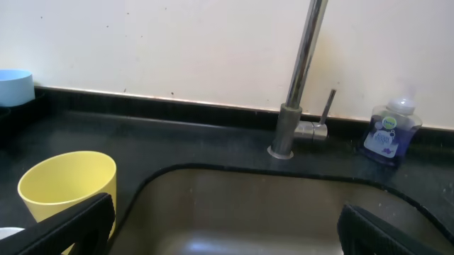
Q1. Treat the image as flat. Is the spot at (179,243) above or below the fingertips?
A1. Below

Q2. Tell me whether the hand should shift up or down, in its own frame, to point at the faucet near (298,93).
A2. Down

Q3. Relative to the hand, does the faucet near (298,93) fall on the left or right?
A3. Right

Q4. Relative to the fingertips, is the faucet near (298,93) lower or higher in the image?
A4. Higher

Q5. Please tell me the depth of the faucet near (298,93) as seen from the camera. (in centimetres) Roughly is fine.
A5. About 39 centimetres

